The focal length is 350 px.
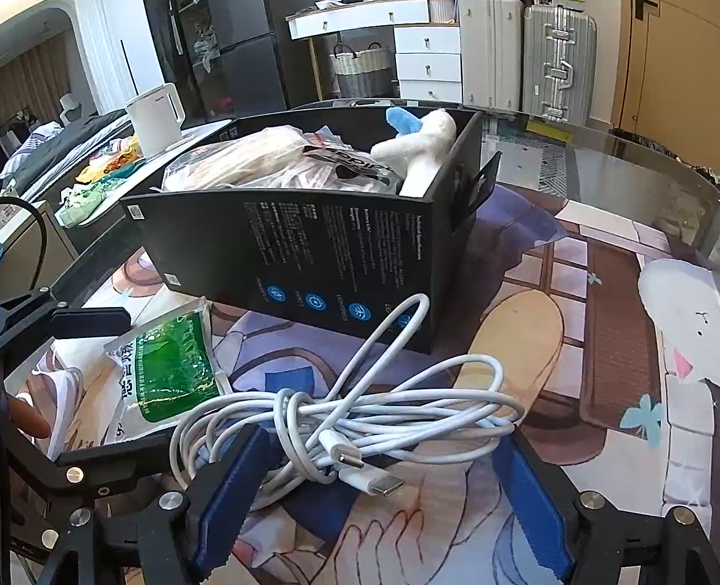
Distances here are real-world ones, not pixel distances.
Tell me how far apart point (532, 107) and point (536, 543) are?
6.161 feet

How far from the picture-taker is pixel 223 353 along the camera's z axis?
167 mm

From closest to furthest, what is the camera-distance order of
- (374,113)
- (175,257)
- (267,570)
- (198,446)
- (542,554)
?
(542,554), (267,570), (198,446), (175,257), (374,113)

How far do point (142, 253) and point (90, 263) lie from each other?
0.103 metres

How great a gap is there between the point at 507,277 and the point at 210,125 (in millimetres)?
1211

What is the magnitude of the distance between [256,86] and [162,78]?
1177 millimetres

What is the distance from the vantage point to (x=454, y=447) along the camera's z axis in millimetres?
116

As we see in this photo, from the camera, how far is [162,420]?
132 millimetres

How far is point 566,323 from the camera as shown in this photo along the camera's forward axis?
5.94 inches

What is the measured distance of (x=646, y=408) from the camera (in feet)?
0.361

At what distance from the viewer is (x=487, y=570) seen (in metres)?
0.082

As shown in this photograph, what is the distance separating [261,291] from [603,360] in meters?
0.167

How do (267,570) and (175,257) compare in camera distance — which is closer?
(267,570)

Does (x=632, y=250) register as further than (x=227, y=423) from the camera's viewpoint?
Yes

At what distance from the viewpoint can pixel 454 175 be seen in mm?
127

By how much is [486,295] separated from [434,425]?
96 millimetres

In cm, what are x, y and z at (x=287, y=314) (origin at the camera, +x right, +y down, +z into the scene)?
(-3.6, 1.1, 17.1)

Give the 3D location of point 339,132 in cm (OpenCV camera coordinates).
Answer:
(-1.5, -10.7, 21.7)

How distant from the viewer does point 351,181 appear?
0.540 ft

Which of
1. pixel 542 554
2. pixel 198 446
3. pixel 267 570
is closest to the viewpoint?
pixel 542 554

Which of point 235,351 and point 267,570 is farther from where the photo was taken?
point 235,351

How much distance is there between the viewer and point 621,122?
1540 millimetres

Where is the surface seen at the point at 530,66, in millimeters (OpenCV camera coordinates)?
(777, -1129, 1286)
